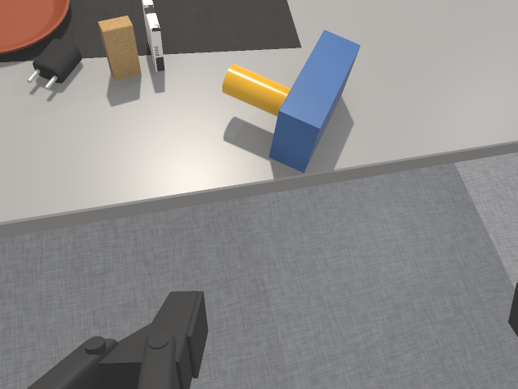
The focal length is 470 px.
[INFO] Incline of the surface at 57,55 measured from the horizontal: 2°
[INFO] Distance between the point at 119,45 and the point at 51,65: 74 mm
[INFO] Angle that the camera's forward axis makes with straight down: 28°
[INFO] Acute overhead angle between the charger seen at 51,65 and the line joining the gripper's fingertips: 70°
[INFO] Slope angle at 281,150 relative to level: 90°
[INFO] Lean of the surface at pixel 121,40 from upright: 0°
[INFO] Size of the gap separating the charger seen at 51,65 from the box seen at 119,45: 30 mm
